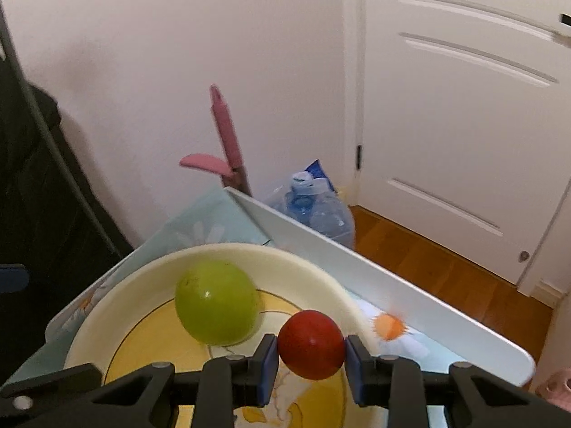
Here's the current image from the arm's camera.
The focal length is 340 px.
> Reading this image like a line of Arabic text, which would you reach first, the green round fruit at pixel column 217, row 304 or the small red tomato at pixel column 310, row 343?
the small red tomato
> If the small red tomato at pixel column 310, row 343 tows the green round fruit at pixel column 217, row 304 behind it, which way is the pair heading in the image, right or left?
right
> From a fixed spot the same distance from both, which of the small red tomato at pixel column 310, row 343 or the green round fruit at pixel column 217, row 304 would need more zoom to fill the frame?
the small red tomato
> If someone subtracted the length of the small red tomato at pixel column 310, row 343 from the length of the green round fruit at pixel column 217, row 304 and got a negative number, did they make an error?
yes
